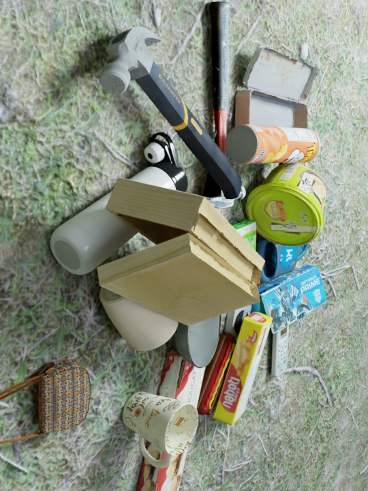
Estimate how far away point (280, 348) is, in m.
1.345
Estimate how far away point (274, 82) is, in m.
1.108
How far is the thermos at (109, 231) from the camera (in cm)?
84.5
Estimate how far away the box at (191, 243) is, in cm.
82.8
